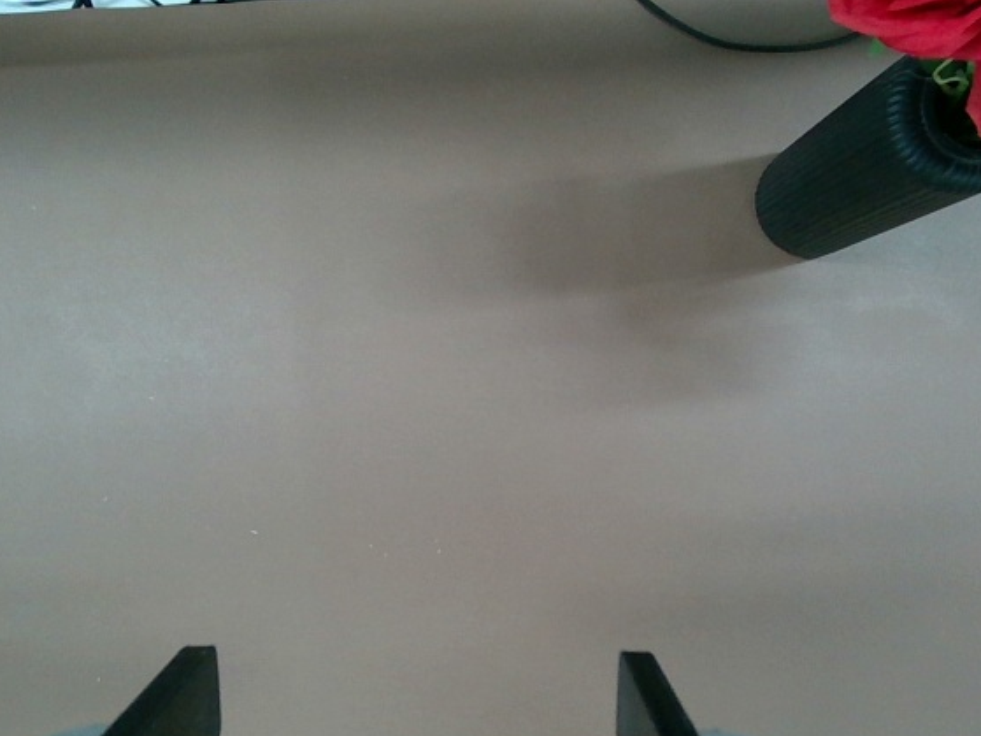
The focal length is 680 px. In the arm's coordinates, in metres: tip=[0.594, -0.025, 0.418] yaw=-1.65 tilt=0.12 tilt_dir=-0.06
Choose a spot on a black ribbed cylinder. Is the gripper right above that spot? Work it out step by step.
Black ribbed cylinder: pixel (880, 164)
Where the gripper would land: (454, 492)
Error right in the image ≈ 0.269 m
Error up in the image ≈ 0.214 m
Image right, in the arm's axes = (cos(yaw), sin(yaw)) = (cos(-1.65), sin(-1.65)) = (-0.079, -0.997)
Image up, in the arm's axes = (-sin(yaw), cos(yaw)) = (0.997, -0.079)
Move = error right · image right + error up · image up = 0.269 · (-0.079, -0.997) + 0.214 · (0.997, -0.079) = (0.192, -0.285) m
Goal = tip + move = (0.594, -0.025) + (0.192, -0.285) = (0.786, -0.310) m
Distance to move = √(0.192² + (-0.285)²) = 0.344 m
Lined up (within 0.02 m)? 0.344 ≥ 0.02, so no
